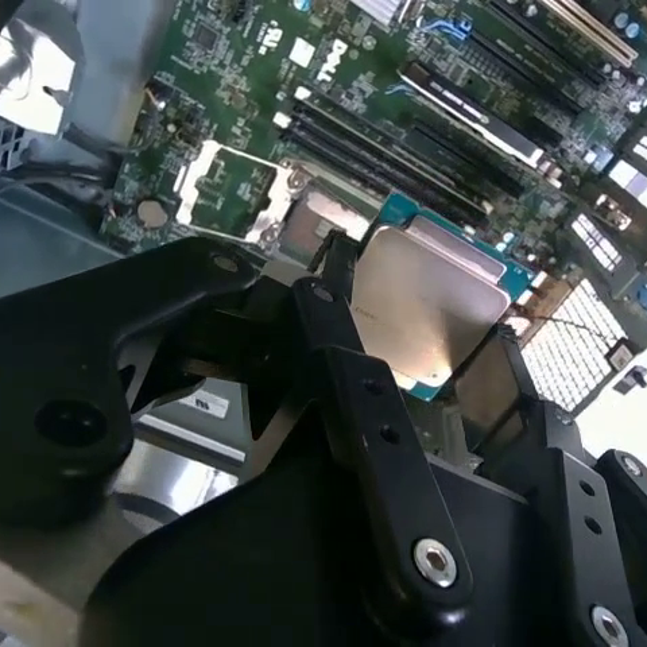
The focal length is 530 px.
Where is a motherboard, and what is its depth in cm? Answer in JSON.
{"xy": [476, 108], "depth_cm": 28.1}
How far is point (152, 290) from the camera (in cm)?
8.7
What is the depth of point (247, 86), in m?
0.338
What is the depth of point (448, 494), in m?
0.083
